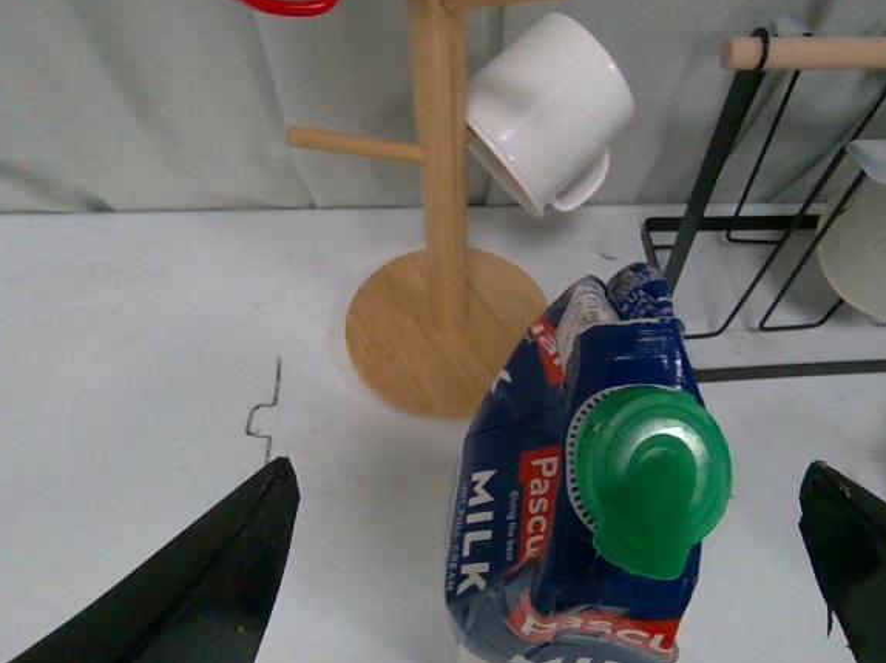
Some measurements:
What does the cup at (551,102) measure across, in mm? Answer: 73
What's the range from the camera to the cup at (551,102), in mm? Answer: 265
